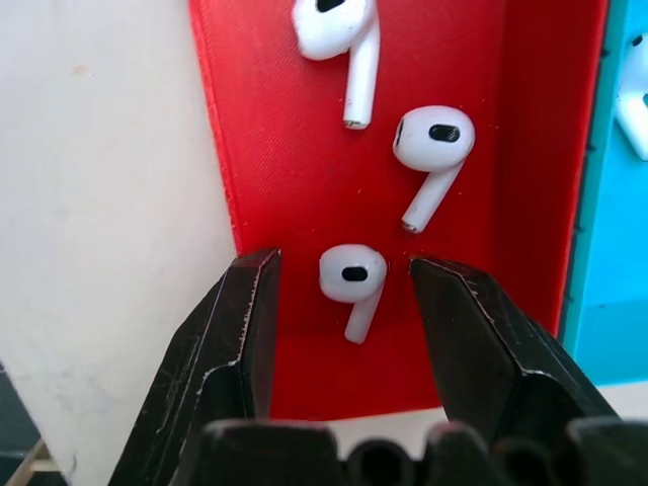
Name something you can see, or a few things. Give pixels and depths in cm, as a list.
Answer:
- red tray (284, 152): 9.8 cm

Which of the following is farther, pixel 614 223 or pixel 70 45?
pixel 614 223

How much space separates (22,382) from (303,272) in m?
0.097

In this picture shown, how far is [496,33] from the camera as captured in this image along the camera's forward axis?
3.60 inches

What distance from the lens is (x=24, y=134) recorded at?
0.097m

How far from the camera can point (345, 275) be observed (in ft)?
0.332

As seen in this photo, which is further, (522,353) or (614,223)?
(614,223)

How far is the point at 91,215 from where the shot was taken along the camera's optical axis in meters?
0.105

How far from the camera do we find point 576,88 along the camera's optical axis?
73 millimetres

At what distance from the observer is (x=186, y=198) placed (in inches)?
4.08

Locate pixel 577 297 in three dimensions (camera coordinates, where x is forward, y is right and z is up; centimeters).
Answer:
(8.0, 5.2, -1.1)

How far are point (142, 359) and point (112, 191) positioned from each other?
5.3 cm

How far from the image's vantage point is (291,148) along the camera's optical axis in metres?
0.098

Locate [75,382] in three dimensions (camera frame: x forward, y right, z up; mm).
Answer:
(126, -77, -44)

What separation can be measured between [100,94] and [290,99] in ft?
0.148

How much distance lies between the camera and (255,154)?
3.86 inches

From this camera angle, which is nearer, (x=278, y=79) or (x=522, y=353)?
(x=522, y=353)

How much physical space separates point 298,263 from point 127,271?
0.158ft
